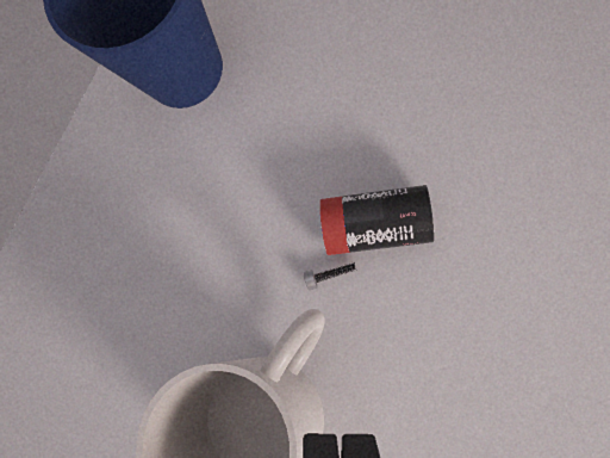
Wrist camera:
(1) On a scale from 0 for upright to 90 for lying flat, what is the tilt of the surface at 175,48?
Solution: 7 deg
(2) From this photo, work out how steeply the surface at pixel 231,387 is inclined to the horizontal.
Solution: 0 deg
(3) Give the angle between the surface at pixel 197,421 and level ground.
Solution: 90 deg
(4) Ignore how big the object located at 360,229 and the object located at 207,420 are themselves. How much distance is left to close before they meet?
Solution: 1.5 inches
